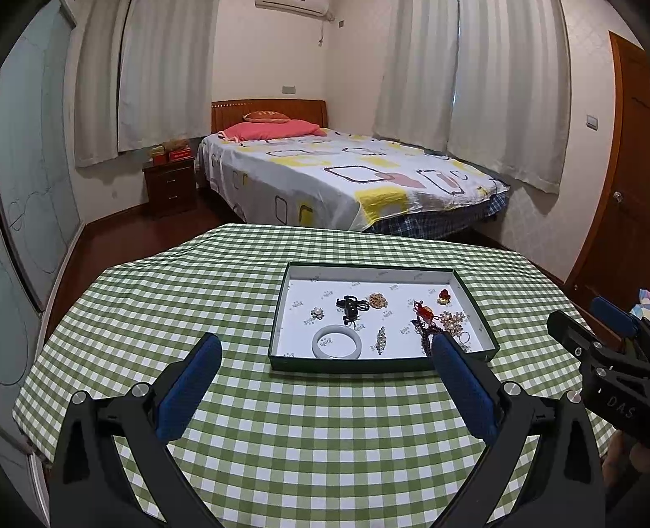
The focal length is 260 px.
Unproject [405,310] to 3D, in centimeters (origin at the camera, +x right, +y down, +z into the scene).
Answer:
(13.6, 7.9, 41.5)

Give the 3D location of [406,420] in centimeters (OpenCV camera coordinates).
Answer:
(9.7, 18.6, 25.3)

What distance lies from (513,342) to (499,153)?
60.83 inches

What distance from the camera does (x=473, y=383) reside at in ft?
0.234

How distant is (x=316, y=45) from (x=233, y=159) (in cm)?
212.3

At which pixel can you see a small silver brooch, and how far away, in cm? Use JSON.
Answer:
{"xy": [381, 341], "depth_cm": 35.7}

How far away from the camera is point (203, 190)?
2.211 metres

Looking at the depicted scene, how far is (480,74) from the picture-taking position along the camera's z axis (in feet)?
3.825

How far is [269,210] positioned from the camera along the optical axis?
3.603 feet

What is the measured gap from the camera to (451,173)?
1.248 m

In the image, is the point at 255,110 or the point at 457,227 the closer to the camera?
the point at 457,227

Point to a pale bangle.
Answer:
[337, 341]

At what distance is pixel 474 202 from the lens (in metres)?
1.146

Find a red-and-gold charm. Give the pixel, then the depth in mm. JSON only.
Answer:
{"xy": [444, 296], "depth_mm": 444}

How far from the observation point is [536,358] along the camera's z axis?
30.6 cm

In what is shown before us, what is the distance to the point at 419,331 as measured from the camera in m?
0.374

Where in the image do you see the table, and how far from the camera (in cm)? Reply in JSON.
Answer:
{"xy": [327, 432], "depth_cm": 24.1}

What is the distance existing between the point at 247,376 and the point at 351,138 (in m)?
2.290

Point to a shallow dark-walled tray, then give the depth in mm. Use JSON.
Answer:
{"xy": [383, 368], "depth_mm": 303}

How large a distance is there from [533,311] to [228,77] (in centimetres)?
280.3

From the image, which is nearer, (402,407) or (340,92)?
(402,407)

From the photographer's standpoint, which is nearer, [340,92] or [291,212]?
[291,212]
